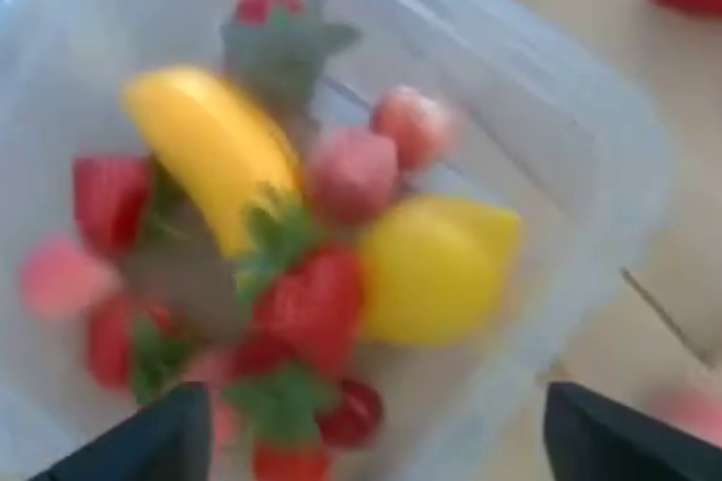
Work out how much the end effector should move sideways and vertically to point at the yellow banana. In inches, please. Return JSON. Use signs: + is right and up. -> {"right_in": -1.9, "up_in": 1.1}
How far ahead along the tool axis is the yellow banana from the TCP (inches)? Return JSON. -> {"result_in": 4.5}
Left/right offset of the yellow lemon with respect to the end effector (inches)? Return JSON. Count right as positive. -> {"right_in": 0.7}
Would the hand remain short of the yellow lemon following a 6 inches forward move along its axis? Return JSON. -> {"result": false}
